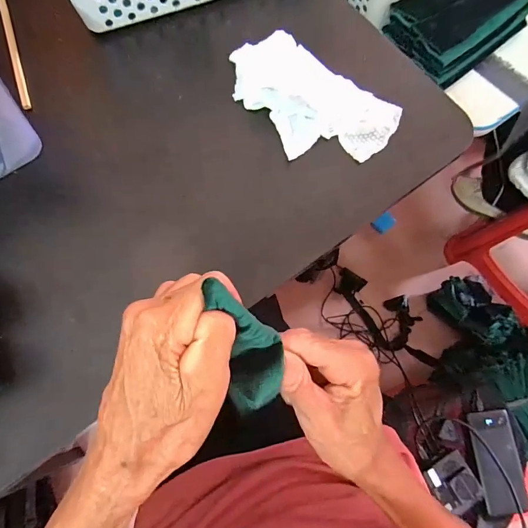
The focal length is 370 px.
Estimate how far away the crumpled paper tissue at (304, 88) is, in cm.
34.0
